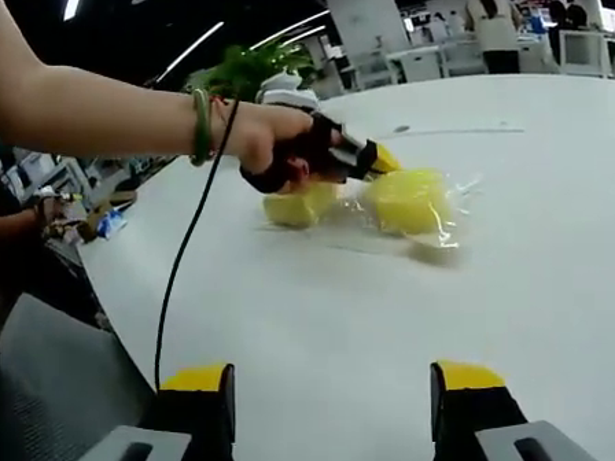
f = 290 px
From the viewpoint of someone looking back toward the camera, is the squarish yellow silicone block at (x=297, y=210) left of the round yellow silicone block at (x=409, y=199)?
=> no
A tight bounding box around the round yellow silicone block at (x=409, y=199) must grow to also include the squarish yellow silicone block at (x=297, y=210). Which side edge has to be pushed outward, the left or right one?
=> left
